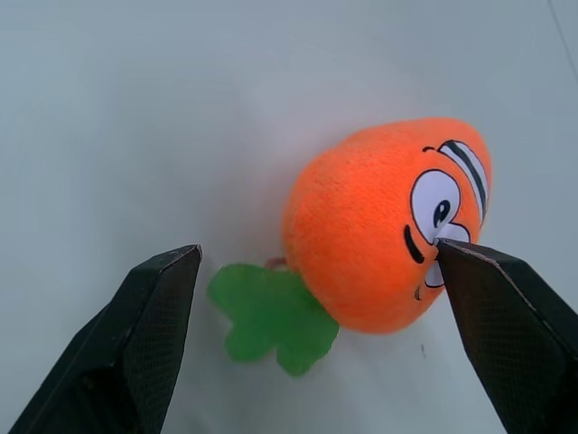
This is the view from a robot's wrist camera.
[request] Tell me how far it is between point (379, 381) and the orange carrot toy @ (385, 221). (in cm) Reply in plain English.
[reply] They're about 6.8 cm apart.
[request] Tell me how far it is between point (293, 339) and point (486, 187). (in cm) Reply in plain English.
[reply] They're about 8.2 cm apart.
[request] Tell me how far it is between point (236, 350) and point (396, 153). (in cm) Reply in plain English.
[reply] They're about 7.6 cm apart.
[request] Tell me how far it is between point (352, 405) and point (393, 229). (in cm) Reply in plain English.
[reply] They're about 7.0 cm apart.
